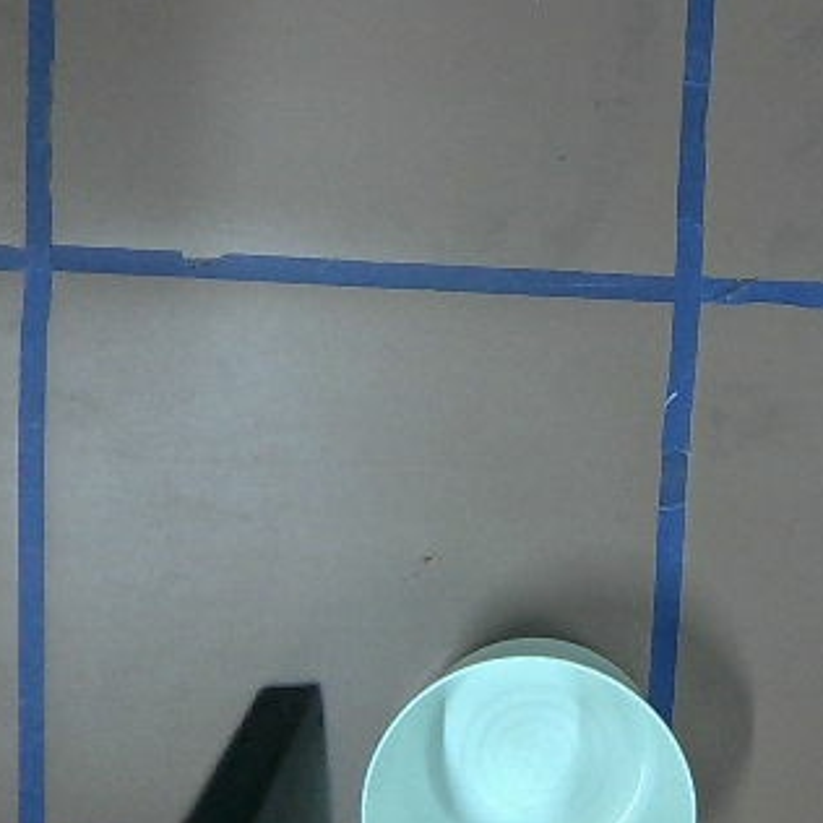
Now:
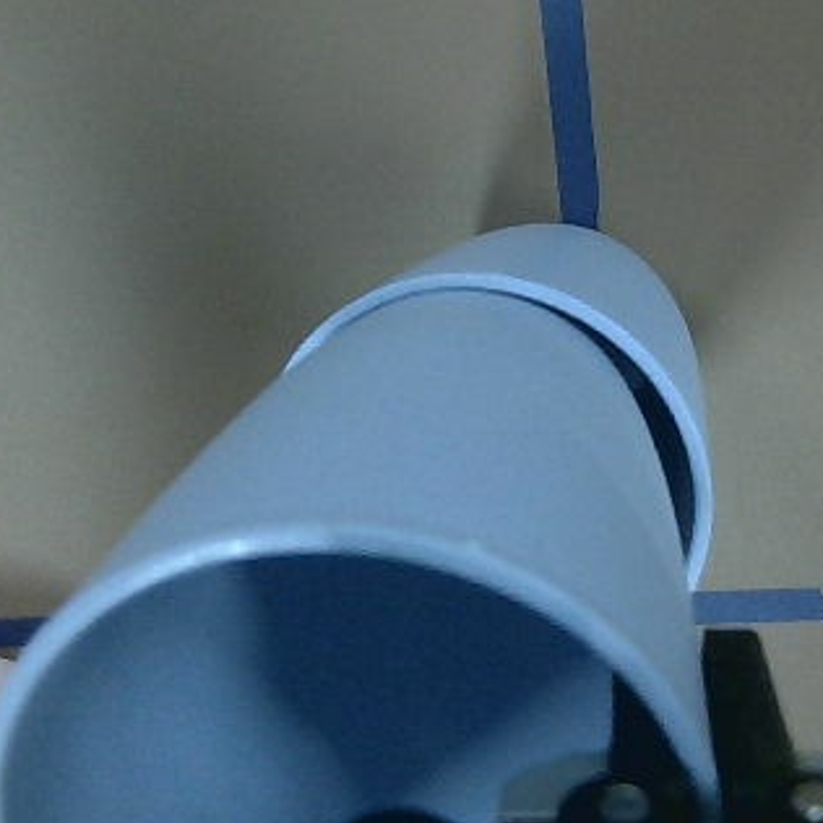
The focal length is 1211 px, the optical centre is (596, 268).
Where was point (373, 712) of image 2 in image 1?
out of view
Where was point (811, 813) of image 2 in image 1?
on the gripper
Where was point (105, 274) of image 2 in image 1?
out of view
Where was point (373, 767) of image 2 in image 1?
out of view
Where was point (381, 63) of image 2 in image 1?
out of view
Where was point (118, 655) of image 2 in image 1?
out of view
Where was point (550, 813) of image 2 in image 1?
on the gripper
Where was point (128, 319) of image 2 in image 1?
out of view
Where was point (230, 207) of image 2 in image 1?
out of view
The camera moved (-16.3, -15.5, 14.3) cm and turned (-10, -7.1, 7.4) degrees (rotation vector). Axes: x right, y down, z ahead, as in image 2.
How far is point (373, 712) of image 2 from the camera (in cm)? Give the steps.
In image 1: out of view, so can't triangulate
Depth ~ 18.5 cm
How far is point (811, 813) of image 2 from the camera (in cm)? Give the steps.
In image 1: it moves with the camera, so can't triangulate
Depth ~ 11.1 cm
